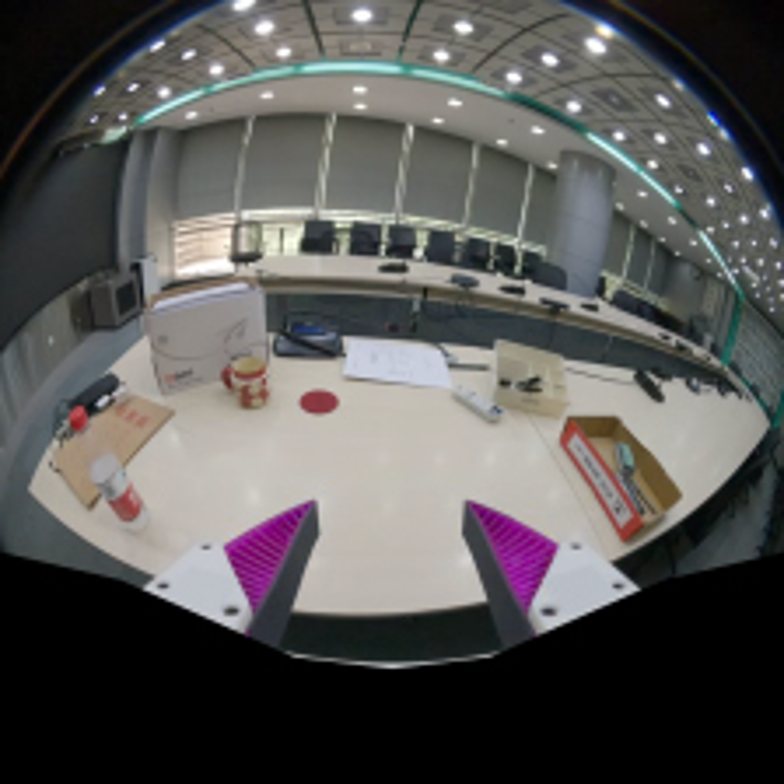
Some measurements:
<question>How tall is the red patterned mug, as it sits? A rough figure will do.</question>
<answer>96 millimeters</answer>
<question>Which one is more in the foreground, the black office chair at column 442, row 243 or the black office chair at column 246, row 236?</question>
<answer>the black office chair at column 246, row 236</answer>
